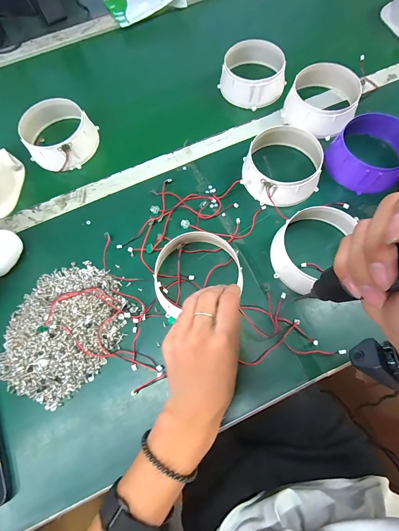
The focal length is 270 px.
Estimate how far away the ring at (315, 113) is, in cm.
49.5
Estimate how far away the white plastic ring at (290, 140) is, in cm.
44.9
